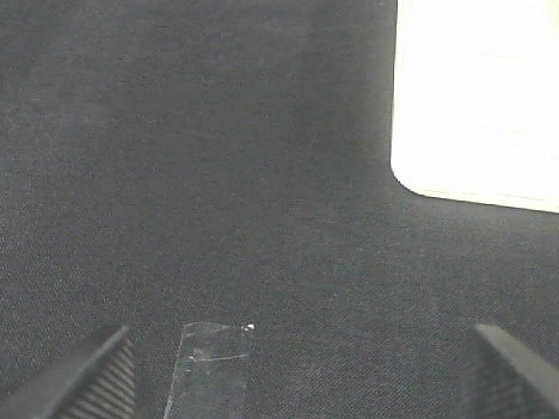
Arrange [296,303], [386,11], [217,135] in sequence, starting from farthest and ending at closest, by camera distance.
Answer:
[386,11]
[217,135]
[296,303]

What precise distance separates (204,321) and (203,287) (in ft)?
0.088

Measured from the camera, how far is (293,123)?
1.687 ft

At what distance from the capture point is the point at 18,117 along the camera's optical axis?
511 mm

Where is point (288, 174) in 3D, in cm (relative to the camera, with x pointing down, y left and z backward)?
(-2.8, -0.7, -47.6)

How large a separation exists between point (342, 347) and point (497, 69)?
0.195m

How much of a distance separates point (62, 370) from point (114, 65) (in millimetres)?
502

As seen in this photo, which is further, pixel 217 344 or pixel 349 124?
pixel 349 124

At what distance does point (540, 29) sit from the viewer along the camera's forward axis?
32.0cm

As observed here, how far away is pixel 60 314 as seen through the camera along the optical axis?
395 millimetres

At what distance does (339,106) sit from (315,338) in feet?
0.746

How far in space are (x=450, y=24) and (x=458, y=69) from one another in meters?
0.031

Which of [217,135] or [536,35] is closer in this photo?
[536,35]

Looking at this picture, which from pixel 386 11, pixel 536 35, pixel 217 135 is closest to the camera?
pixel 536 35

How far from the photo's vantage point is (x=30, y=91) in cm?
53.2

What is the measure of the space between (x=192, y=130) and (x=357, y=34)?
0.681 feet

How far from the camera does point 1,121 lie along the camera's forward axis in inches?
20.00

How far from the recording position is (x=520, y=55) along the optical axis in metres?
0.336

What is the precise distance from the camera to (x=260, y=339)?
385 mm

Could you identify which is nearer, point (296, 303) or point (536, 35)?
point (536, 35)

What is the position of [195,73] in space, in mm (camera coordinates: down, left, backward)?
(-125, 77, -553)

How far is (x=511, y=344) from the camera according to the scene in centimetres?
10.7

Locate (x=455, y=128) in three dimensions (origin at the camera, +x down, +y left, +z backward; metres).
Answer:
(-0.054, -0.116, -0.392)
